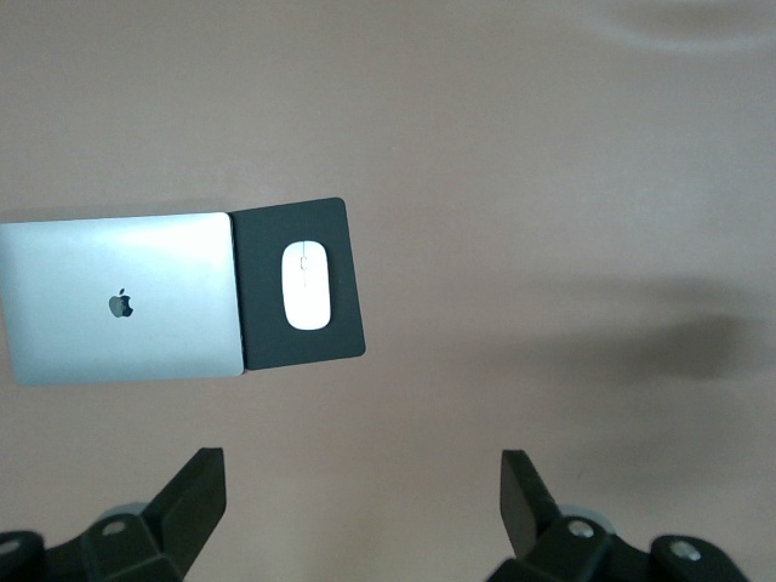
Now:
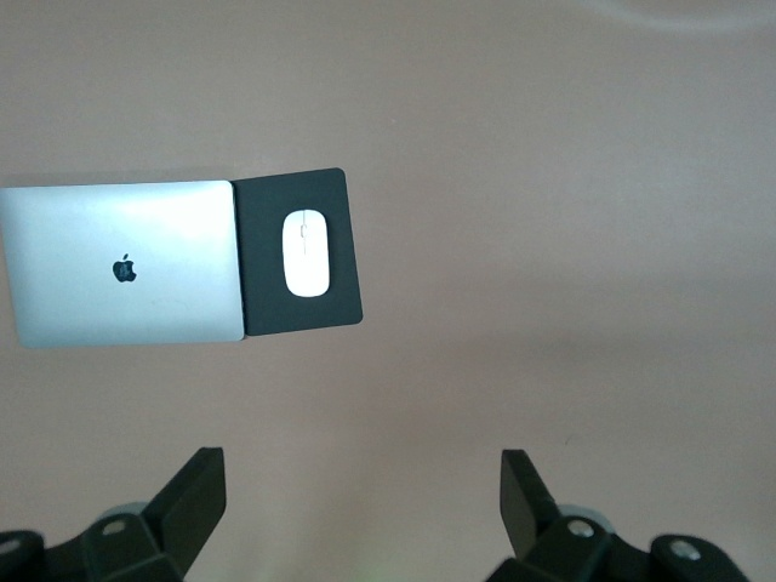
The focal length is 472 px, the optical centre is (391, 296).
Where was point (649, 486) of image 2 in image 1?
[667, 521]
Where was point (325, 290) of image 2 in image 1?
[326, 322]
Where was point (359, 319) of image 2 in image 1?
[362, 351]
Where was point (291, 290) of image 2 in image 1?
[291, 323]
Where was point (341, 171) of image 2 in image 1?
[341, 200]
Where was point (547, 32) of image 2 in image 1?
[550, 55]
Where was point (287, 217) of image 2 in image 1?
[287, 249]
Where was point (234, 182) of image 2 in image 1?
[232, 214]
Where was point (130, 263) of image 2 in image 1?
[126, 298]
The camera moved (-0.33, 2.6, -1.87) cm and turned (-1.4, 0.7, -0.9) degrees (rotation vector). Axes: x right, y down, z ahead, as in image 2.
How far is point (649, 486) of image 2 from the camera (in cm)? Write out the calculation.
Same point in image 1: (667, 521)
Lens distortion: small
With the camera's turn undone = (667, 521) rotated by (1.4, -0.7, 0.9) degrees = (653, 510)
Parallax in y = 510 - 486 = 24 px
Pixels from centre = 510 - 296 = 214 px
Depth = (focal length * move down - pixels from centre * move ahead) / parallax = (472 * 2.6 - 214 * (-1.87)) / 24 = (1227.2 - (-400.18)) / 24 = 1627.38 / 24 = 67.8 cm
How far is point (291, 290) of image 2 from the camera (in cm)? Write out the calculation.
Same point in image 1: (291, 323)
Lens distortion: small
With the camera's turn undone = (291, 323) rotated by (1.4, -0.7, 0.9) degrees = (285, 310)
Parallax in y = 310 - 290 = 20 px
Pixels from centre = 310 - 296 = 14 px
Depth = (focal length * move down - pixels from centre * move ahead) / parallax = (472 * 2.6 - 14 * (-1.87)) / 20 = (1227.2 - (-26.18)) / 20 = 1253.38 / 20 = 62.7 cm
